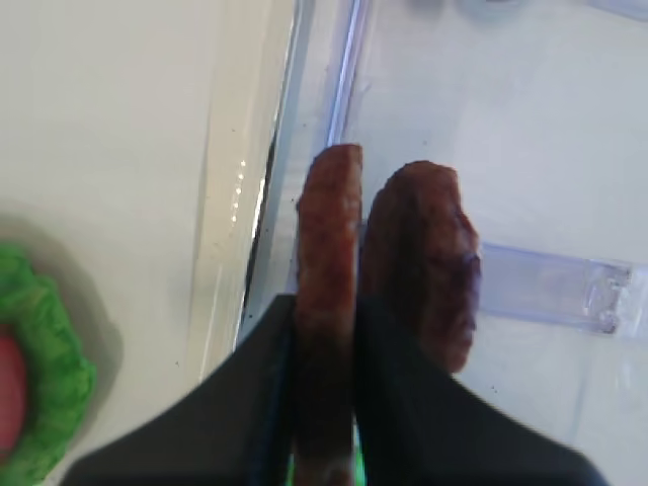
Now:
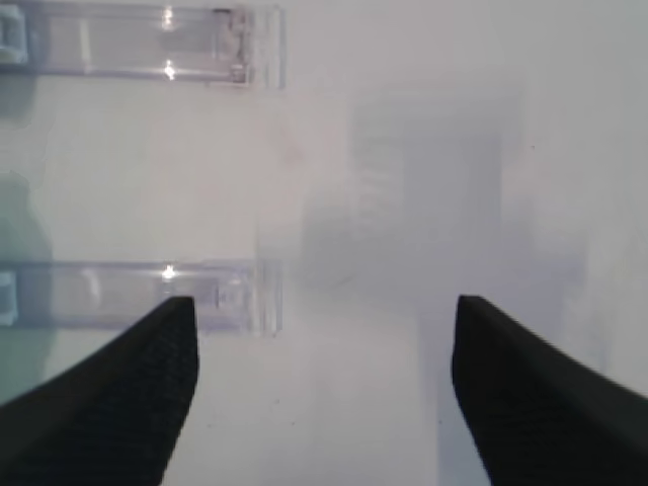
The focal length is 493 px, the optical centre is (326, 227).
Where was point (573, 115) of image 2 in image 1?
out of view
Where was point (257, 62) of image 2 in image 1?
[618, 315]
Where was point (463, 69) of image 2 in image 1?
out of view
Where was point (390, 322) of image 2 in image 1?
out of view
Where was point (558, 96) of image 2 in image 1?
out of view
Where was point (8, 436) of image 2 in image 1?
on the gripper
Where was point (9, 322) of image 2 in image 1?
out of view
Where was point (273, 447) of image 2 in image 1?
out of view
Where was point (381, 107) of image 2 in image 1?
out of view
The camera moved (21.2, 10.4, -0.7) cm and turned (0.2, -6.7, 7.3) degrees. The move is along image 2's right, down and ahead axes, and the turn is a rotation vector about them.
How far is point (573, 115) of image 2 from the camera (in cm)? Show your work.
Same point in image 1: out of view, so can't triangulate
Estimated depth ~ 25.0 cm
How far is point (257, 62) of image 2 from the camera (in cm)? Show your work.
Same point in image 1: (618, 315)
Lens distortion: small
With the camera's turn undone = (618, 315) rotated by (-0.2, 6.7, -7.3) degrees = (712, 279)
Disparity in x = 712 - 257 = 455 px
Pixels from centre = 712 - 326 = 386 px
Depth = (focal length * move right - pixels from centre * move ahead) / disparity = (493 * 21.2 - 386 * (-0.7)) / 455 = (10451.6 - (-270.2)) / 455 = 10721.8 / 455 = 23.6 cm
